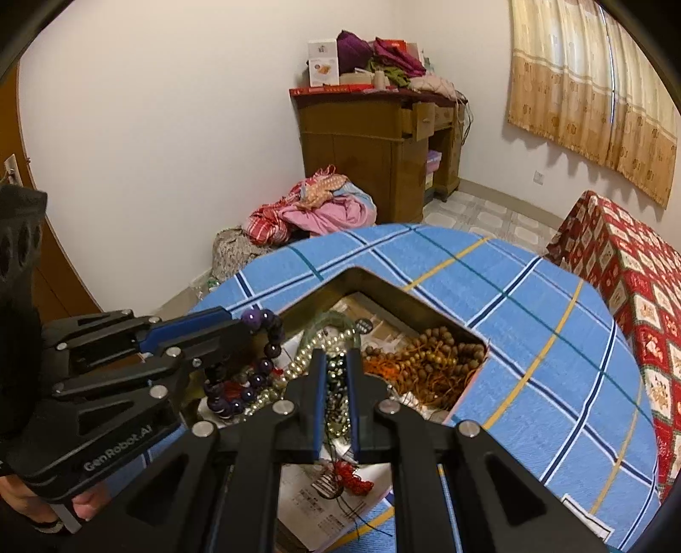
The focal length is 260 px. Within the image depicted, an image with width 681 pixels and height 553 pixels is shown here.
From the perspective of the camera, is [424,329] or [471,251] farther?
[471,251]

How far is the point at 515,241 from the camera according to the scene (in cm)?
134.5

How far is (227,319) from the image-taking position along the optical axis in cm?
14.9

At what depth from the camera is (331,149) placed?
113.8 centimetres

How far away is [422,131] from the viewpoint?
923 millimetres

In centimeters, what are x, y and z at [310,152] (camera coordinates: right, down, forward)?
(-11.7, -72.5, 123.2)

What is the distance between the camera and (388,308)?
0.243m

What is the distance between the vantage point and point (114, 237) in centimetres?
71.7

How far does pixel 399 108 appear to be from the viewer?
2.677 ft

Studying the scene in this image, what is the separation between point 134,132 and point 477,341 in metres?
1.096

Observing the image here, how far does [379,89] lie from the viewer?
2.618ft

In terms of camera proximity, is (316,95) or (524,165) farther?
(524,165)

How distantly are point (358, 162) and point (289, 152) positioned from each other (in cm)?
37.7

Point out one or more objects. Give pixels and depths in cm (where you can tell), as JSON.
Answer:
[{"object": "dark green bead strand", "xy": [336, 396]}, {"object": "bracelet", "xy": [273, 351]}, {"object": "pearl strand", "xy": [307, 351]}, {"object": "red knot", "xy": [353, 472], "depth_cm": 14.3}, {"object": "brown wooden bead necklace", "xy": [434, 353]}]

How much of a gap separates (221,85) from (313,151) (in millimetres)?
597

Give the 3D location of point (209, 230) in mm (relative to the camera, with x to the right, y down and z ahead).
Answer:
(-555, -270, 1065)

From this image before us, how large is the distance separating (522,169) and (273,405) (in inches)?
86.20

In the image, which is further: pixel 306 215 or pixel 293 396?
pixel 306 215
